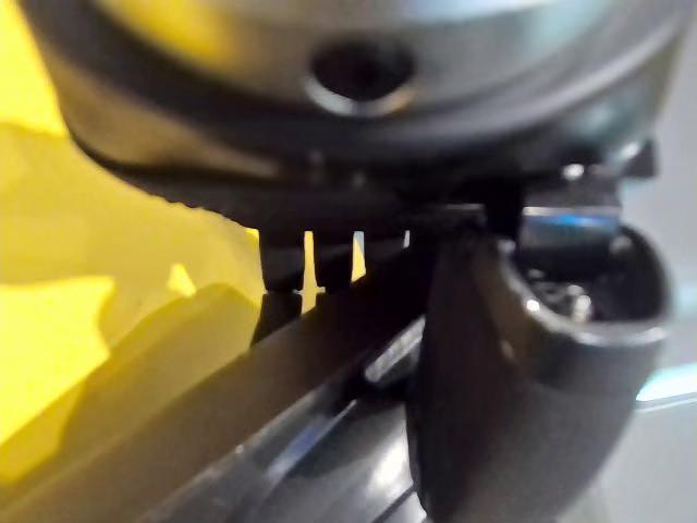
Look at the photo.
The z-distance from the camera to the spot at pixel 162,401 is 12.4 cm.
The spot at pixel 241,394 has a depth from the camera of 7.0 cm.
From the lens, the spot at pixel 184,402 is about 7.1 cm away.
The range from the camera to the spot at pixel 10,450 is 8.8 cm.
From the spot at pixel 10,450 to the spot at pixel 270,44 it is 12.7 cm.
The distance of the spot at pixel 162,401 from the spot at pixel 241,394 is about 7.8 cm.
From where the picture was taken, the spot at pixel 584,319 is about 4.2 cm away.
The spot at pixel 65,489 and the spot at pixel 584,319 sit about 9.5 cm from each other.
